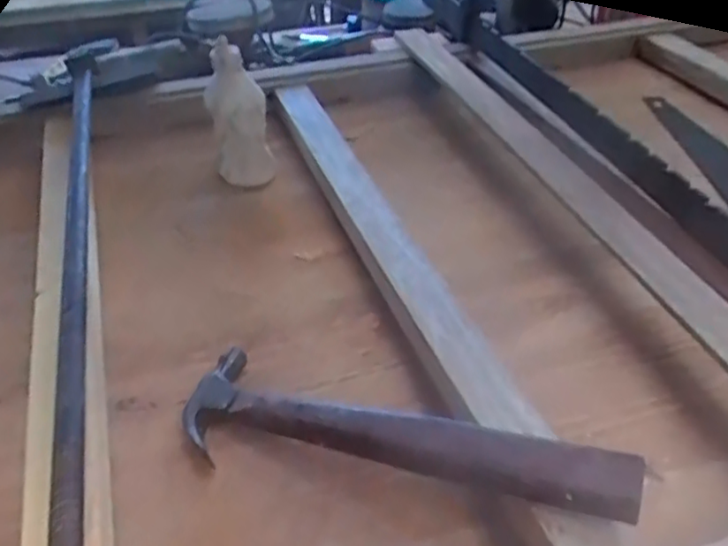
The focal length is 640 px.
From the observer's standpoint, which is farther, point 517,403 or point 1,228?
point 1,228

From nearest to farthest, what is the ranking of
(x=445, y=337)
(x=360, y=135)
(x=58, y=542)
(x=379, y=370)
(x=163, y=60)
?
(x=58, y=542), (x=445, y=337), (x=379, y=370), (x=360, y=135), (x=163, y=60)

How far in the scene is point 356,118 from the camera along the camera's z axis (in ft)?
3.316

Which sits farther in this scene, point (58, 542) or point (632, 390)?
point (632, 390)

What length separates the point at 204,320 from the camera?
0.605 m

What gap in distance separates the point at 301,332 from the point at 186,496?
0.186 m

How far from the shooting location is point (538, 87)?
0.829m

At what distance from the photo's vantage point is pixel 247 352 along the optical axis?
22.64 inches

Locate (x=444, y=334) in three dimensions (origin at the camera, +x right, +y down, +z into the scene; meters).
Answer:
(0.063, 0.048, 0.500)

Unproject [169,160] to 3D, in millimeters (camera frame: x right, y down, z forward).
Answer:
(-248, -143, 811)

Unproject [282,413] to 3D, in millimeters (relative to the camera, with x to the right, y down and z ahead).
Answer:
(-60, 103, 468)

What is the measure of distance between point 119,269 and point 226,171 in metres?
0.179

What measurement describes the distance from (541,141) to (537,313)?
220 mm

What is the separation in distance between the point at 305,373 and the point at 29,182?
45.4cm

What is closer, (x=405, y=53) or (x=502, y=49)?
(x=502, y=49)

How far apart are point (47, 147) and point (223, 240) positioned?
0.278 metres

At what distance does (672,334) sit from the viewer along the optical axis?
564mm

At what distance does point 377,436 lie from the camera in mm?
428

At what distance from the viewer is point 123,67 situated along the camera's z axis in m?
1.175

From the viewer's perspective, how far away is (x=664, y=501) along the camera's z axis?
1.494 feet

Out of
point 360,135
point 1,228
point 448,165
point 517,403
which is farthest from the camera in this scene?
point 360,135

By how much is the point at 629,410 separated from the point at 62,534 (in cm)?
41.5

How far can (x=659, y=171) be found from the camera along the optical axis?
2.010ft
